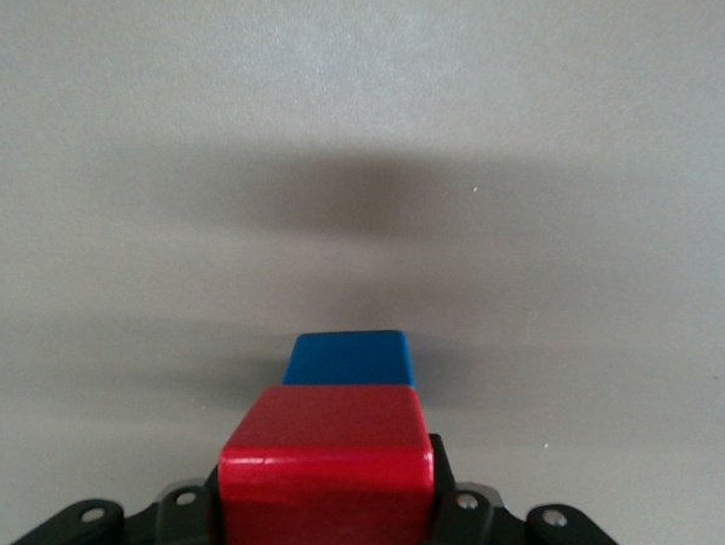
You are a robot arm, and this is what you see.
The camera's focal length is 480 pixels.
Operator: Point to a red block.
Robot: column 327, row 481
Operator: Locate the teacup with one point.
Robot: I can't find the teacup in this picture.
Operator: Is the blue block in excess of 0.4 metres from the lens?
Robot: No
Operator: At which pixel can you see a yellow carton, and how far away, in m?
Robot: I'd need a view that shows the yellow carton, and this one doesn't.
